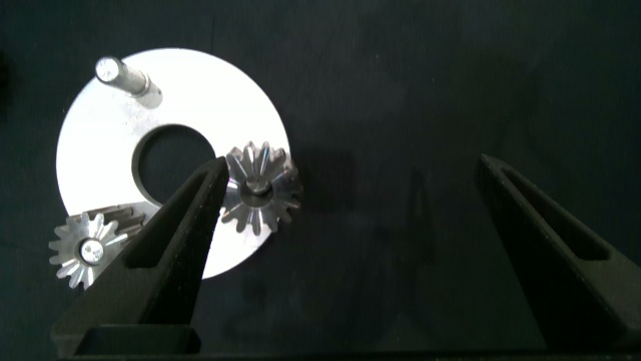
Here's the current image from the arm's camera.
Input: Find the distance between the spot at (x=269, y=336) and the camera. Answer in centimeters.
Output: 21 centimeters.
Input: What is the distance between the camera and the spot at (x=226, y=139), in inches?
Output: 8 inches.
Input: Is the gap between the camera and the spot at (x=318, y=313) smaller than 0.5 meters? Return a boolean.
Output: True
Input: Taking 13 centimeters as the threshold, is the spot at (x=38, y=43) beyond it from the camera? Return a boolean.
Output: True
